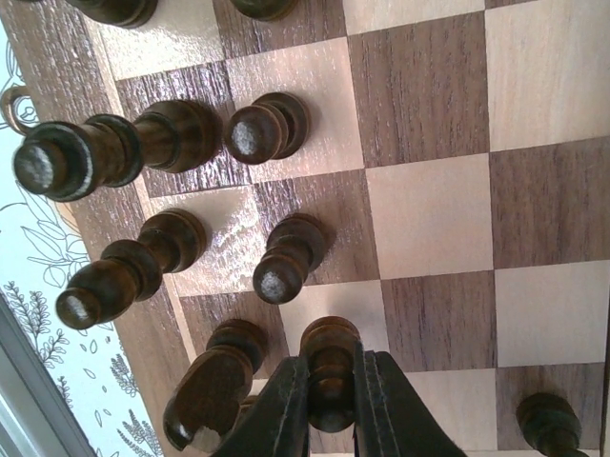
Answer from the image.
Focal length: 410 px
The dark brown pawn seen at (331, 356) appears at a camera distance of 9.1 centimeters.
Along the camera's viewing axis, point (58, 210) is 15.1 centimeters out.
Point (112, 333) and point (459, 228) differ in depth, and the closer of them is point (459, 228).
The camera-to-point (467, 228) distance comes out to 10.1 centimeters.
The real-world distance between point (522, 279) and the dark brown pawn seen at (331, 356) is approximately 5.4 centimeters.
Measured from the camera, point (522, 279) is 10.3 centimeters away.
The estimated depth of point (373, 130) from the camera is 9.8 centimeters.
